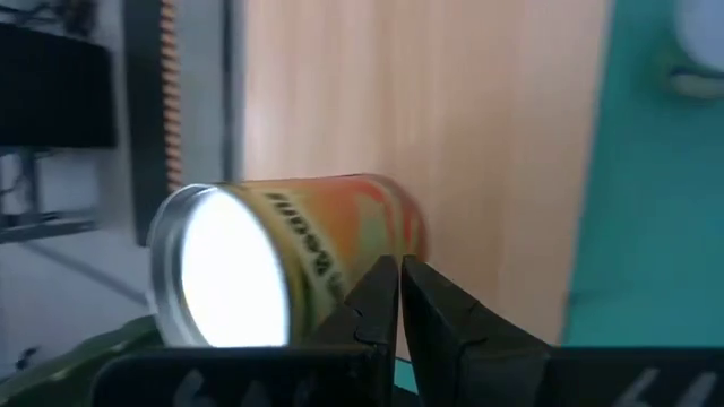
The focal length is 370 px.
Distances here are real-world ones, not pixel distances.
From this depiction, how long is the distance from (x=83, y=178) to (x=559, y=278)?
2.998 metres

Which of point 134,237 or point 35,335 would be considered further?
point 35,335

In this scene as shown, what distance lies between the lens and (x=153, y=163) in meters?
2.004

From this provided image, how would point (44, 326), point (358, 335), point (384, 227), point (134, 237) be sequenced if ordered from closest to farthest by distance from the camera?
point (358, 335)
point (384, 227)
point (134, 237)
point (44, 326)

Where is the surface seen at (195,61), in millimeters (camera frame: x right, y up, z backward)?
(-816, 697, -1745)

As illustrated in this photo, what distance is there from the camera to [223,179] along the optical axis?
67.91 inches

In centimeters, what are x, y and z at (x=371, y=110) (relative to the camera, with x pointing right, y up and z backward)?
(0.3, 5.0, -18.9)

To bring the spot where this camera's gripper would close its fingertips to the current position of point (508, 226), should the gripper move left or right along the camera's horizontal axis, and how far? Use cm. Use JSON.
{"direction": "right", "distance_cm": 5.2}

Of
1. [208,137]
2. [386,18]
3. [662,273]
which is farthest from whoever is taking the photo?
[208,137]

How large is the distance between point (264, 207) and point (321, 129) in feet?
0.346

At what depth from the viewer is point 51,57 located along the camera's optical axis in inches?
73.81

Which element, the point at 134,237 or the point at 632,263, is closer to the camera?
the point at 632,263

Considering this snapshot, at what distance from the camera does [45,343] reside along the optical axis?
3.022m

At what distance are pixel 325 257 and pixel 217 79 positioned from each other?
180.1 centimetres

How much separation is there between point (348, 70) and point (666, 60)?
0.182m

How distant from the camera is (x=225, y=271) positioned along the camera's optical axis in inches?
4.69

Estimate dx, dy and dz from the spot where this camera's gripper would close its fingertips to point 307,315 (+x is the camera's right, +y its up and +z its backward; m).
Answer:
(-0.027, -0.012, 0.006)

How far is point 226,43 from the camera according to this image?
1622 mm

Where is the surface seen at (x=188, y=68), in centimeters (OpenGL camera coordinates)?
(-86.2, 67.5, -177.4)

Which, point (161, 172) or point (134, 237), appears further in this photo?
point (134, 237)

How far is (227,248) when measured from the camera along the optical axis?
0.117 meters

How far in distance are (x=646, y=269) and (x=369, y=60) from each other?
0.774 ft

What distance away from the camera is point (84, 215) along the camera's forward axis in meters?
2.461

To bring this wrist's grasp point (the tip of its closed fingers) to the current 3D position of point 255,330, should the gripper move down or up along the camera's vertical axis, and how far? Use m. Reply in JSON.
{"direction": "down", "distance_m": 0.020}

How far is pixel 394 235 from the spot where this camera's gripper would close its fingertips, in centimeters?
4.1

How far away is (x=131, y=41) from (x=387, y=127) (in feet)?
7.826

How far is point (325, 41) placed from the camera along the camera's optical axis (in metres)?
0.199
